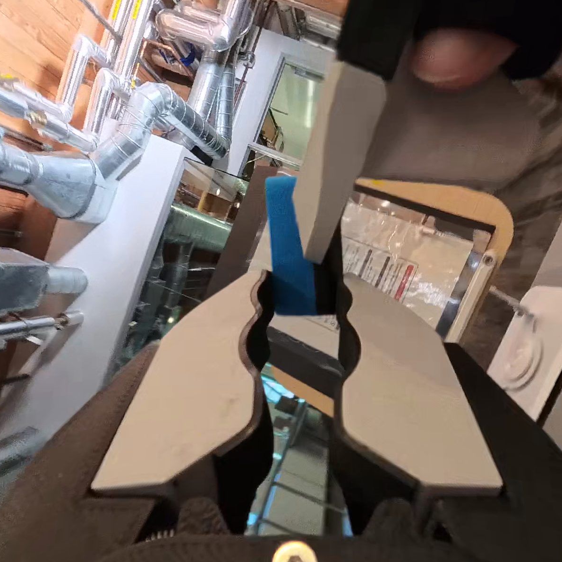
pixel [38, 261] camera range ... 8.3 ft
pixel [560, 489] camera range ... 0.2 ft
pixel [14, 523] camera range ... 0.2 ft
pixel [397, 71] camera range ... 0.3 ft
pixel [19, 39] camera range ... 8.7 ft
